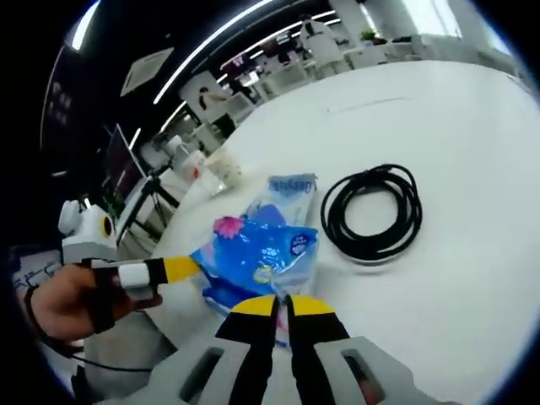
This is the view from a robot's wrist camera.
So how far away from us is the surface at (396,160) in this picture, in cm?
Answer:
Approx. 20 centimeters
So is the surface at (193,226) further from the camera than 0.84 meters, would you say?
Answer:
Nope
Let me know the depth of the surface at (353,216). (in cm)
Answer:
Approx. 19 centimeters
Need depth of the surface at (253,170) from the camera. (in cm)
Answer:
Approx. 41 centimeters
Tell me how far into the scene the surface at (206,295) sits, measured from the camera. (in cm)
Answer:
Approx. 17 centimeters
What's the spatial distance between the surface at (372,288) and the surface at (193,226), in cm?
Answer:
Approx. 39 centimeters
